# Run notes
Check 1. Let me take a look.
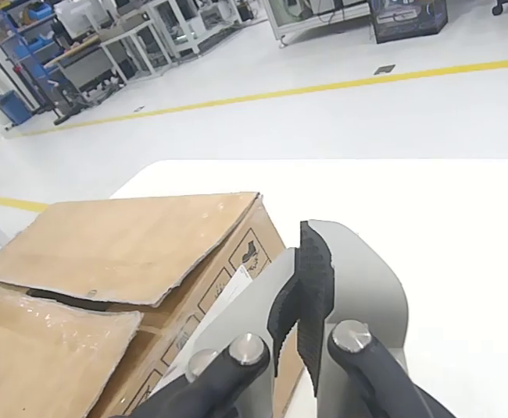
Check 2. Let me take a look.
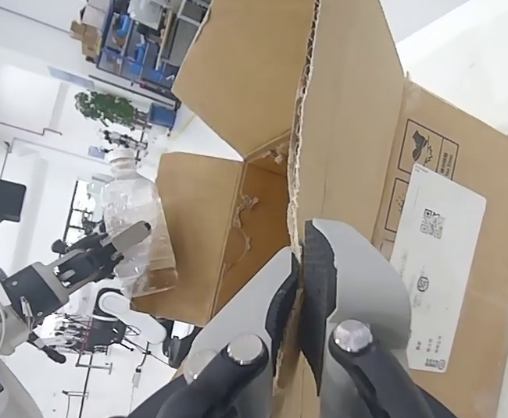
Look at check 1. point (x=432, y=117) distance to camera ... 1.731 m.
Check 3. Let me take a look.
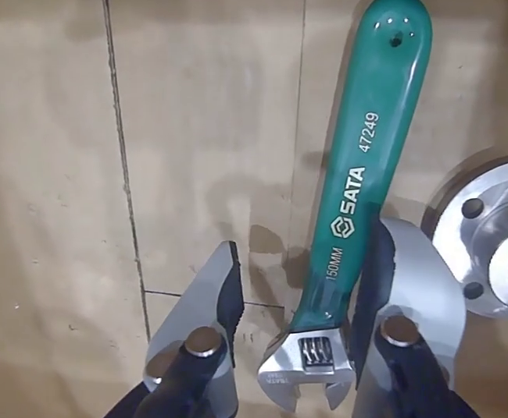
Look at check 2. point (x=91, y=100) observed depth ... 7.323 m.
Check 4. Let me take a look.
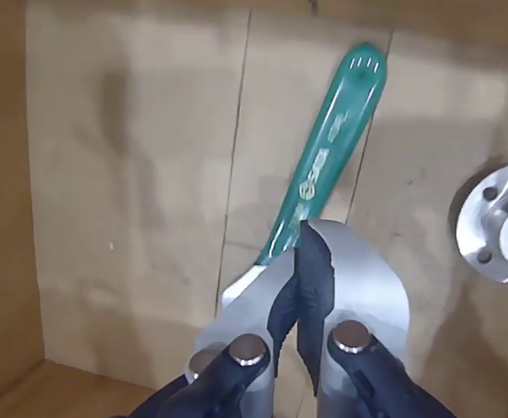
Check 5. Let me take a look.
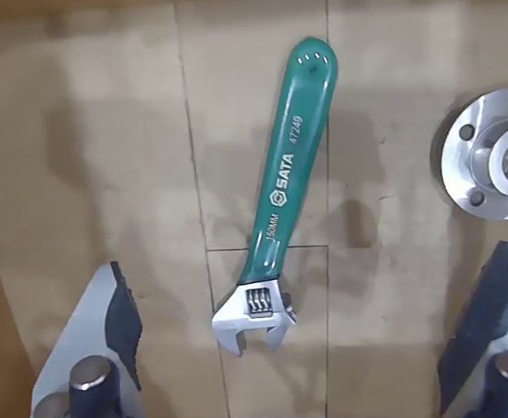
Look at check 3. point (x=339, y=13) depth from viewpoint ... 0.111 m.
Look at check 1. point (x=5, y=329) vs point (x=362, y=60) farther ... Point (x=362, y=60).
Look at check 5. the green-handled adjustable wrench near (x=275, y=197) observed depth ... 0.170 m.
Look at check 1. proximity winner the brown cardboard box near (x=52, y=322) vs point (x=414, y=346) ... The brown cardboard box near (x=52, y=322).
